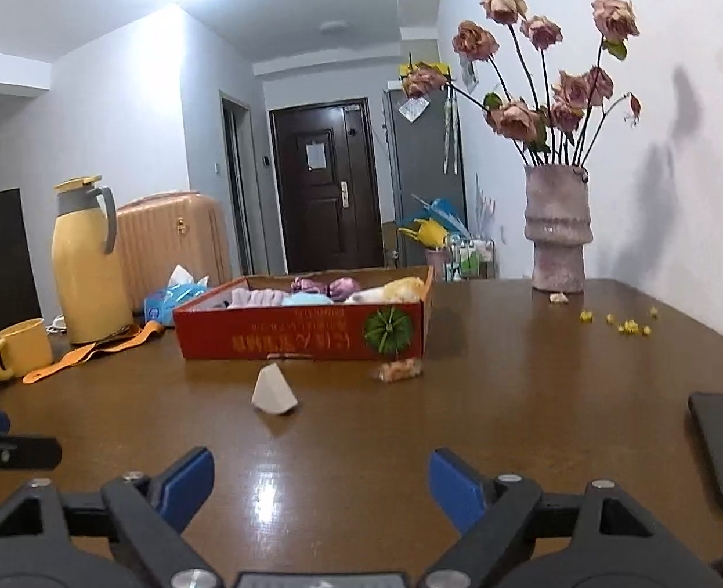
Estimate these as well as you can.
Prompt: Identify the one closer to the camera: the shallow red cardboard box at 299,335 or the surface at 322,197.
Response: The shallow red cardboard box at 299,335

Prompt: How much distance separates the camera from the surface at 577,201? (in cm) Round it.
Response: 71 cm

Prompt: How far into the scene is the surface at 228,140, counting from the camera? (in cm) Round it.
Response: 385 cm

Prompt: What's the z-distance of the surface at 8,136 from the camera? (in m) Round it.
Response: 2.88 m

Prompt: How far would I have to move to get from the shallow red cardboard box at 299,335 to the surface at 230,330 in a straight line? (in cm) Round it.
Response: 9 cm

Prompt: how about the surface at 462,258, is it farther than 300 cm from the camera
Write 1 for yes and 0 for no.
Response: 0

